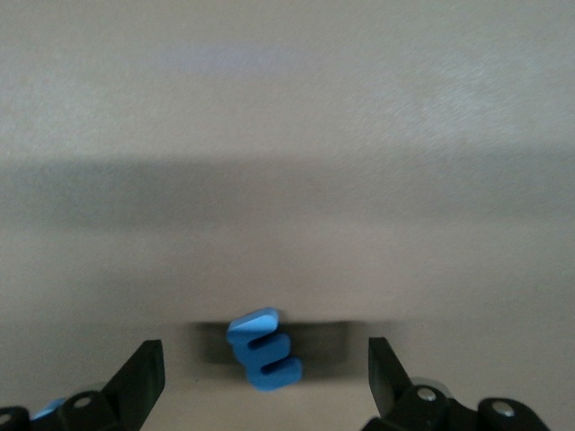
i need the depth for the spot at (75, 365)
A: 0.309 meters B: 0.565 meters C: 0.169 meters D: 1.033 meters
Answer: C
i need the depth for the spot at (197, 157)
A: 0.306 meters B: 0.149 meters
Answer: B
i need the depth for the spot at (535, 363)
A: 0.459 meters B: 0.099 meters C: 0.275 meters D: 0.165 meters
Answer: D
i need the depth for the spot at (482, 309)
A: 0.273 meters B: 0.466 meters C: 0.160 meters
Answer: C
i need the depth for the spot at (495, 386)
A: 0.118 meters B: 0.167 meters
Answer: B
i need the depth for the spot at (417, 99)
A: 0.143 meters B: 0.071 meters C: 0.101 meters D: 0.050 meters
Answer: A
